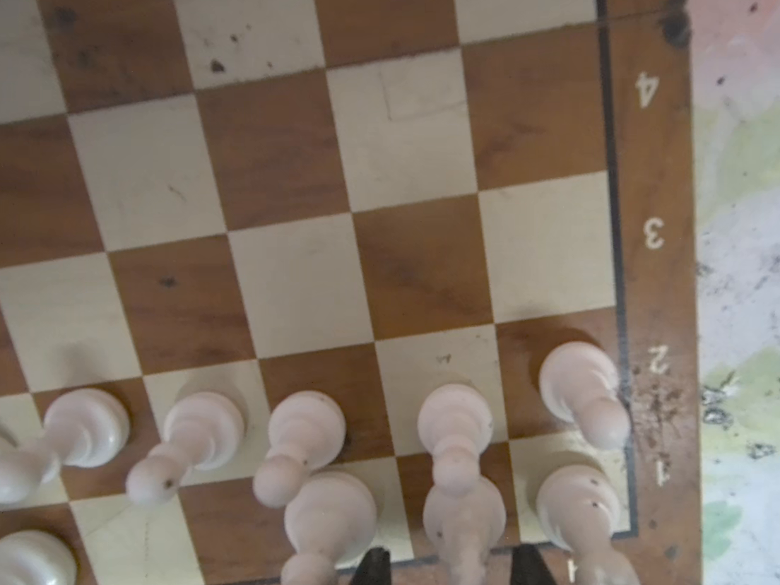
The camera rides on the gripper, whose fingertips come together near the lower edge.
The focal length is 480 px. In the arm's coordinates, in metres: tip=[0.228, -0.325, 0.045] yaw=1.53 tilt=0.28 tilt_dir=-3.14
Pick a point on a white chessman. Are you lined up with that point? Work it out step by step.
White chessman: at (307, 425)
Going straight down, the gripper lands at: (449, 581)
Offset right in the picture: about -0.029 m
Offset up in the picture: about 0.026 m
Picture right, in the arm's axes = (cos(yaw), sin(yaw)) = (cos(1.53), sin(1.53)) = (0.041, 0.999)
Picture up, in the arm's axes = (-sin(yaw), cos(yaw)) = (-0.999, 0.041)
Move = offset right * picture right + offset up * picture up = -0.029 * (0.041, 0.999) + 0.026 * (-0.999, 0.041) = (-0.027, -0.028) m
Goal = tip + move = (0.228, -0.325) + (-0.027, -0.028) = (0.201, -0.353) m
Length of the move = sqrt((-0.027)^2 + (-0.028)^2) = 0.039 m
Lined up (within 0.02 m)? 0.039 >= 0.02, so no
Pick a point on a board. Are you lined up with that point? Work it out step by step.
Board: at (260, 149)
Going straight down, the gripper lands at: (449, 581)
Offset right in the picture: about -0.036 m
Offset up in the picture: about 0.078 m
Picture right, in the arm's axes = (cos(yaw), sin(yaw)) = (cos(1.53), sin(1.53)) = (0.041, 0.999)
Picture up, in the arm's axes = (-sin(yaw), cos(yaw)) = (-0.999, 0.041)
Move = offset right * picture right + offset up * picture up = -0.036 * (0.041, 0.999) + 0.078 * (-0.999, 0.041) = (-0.079, -0.033) m
Goal = tip + move = (0.228, -0.325) + (-0.079, -0.033) = (0.149, -0.358) m
Length of the move = sqrt((-0.079)^2 + (-0.033)^2) = 0.086 m
Lined up (within 0.02 m)? 0.086 >= 0.02, so no
